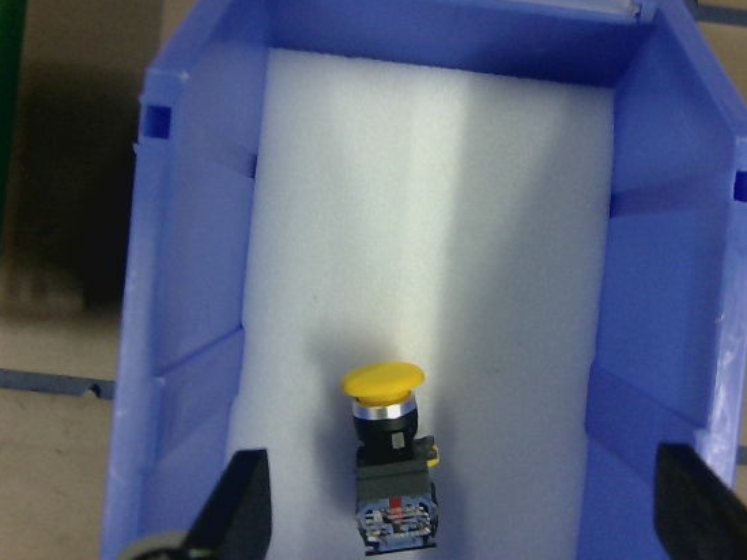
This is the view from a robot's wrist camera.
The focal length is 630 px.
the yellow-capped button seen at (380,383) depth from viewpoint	11.1 inches
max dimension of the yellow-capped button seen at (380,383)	1.4 inches
